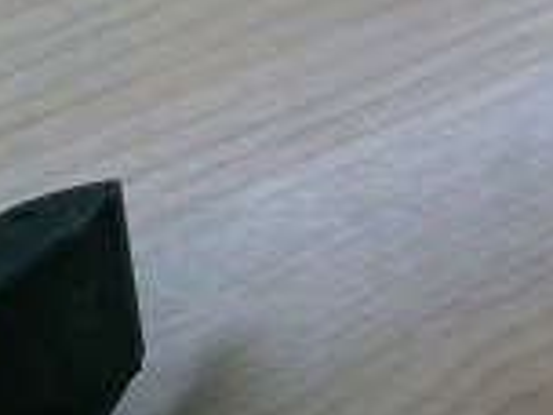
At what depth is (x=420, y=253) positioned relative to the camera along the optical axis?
149 mm

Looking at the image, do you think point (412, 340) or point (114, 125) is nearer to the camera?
point (412, 340)

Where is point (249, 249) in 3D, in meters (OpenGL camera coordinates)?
(-0.004, -0.008, -0.155)

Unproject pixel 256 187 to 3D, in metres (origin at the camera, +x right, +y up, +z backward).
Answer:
(-0.003, 0.004, -0.161)

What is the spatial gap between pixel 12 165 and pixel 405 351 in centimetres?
8.9

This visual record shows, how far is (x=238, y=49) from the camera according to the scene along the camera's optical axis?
17.6 cm

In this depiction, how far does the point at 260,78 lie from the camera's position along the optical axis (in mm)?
172

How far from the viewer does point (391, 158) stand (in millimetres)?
158

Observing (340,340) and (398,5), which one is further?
(398,5)

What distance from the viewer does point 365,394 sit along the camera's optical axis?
0.459 ft

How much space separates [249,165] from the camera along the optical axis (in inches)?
6.42

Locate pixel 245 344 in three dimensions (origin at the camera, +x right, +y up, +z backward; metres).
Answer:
(-0.005, -0.024, -0.148)

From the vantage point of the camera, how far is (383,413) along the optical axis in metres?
0.138

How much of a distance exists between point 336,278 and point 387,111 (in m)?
0.038

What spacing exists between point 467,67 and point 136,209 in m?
0.073

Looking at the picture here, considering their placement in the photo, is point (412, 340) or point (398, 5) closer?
point (412, 340)

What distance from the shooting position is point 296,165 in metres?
0.161

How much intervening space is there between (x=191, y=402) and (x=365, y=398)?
1.20 inches

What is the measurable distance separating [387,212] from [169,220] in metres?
0.042

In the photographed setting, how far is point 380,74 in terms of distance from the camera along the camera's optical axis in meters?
0.167

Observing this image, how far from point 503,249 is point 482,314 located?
0.014m
